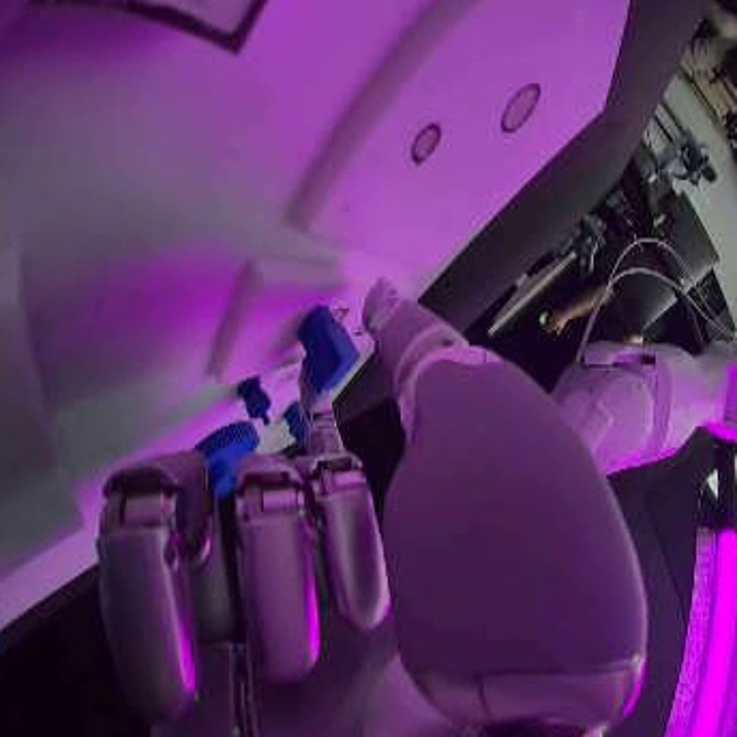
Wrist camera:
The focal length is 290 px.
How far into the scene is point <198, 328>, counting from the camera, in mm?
93 millimeters
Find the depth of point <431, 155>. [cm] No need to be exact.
9 centimeters
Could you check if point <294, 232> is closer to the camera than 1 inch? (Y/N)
N
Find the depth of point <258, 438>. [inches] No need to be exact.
7 inches
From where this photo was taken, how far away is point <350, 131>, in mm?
73 millimeters
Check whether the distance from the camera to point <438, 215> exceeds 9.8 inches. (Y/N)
N
